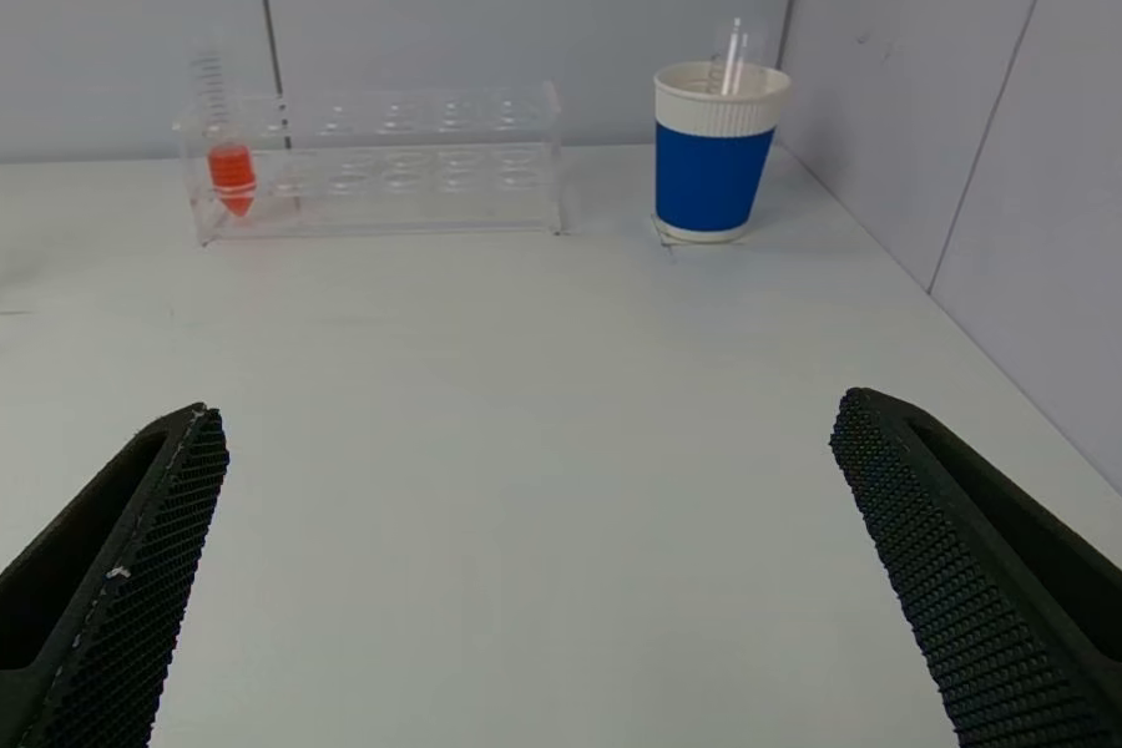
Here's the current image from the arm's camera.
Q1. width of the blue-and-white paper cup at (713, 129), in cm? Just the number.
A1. 6.4

